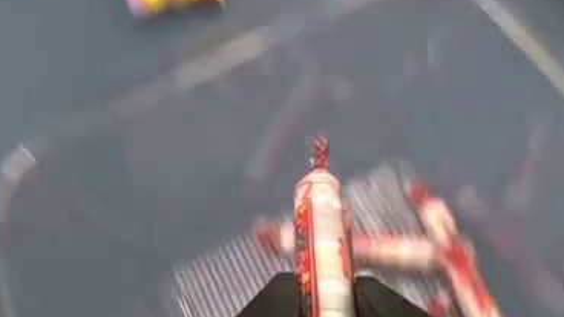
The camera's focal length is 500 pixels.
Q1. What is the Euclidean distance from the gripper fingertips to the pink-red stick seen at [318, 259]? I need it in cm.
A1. 0.9

